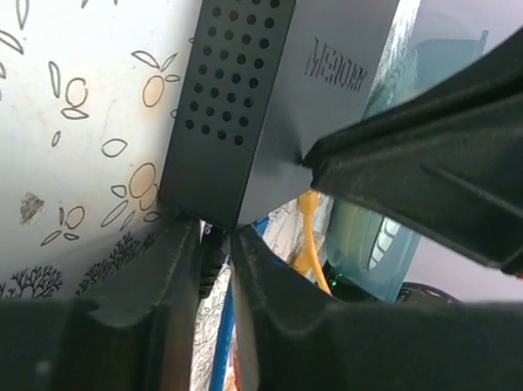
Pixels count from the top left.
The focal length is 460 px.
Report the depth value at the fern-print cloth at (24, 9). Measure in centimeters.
The camera is 7.4cm from the fern-print cloth at (24, 9).

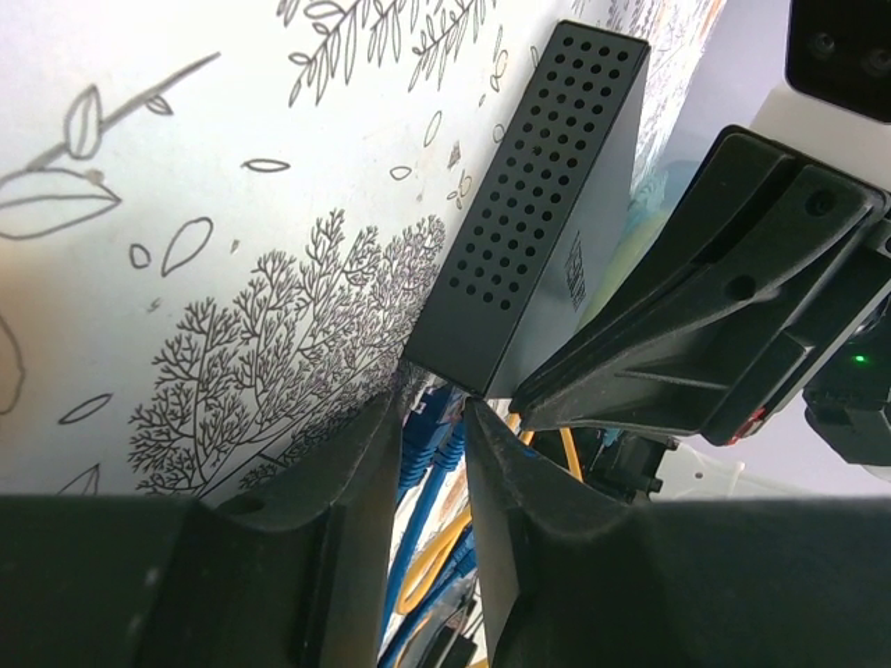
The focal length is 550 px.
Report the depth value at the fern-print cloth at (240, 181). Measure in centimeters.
The camera is 6.8cm from the fern-print cloth at (240, 181).

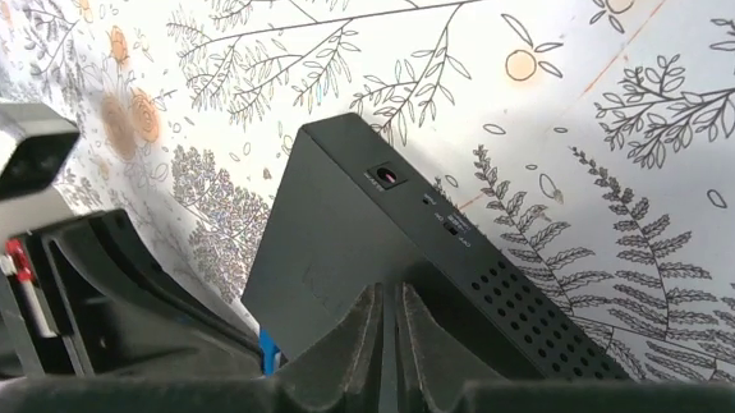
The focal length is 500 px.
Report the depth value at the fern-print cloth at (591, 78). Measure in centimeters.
The camera is 12.1cm from the fern-print cloth at (591, 78).

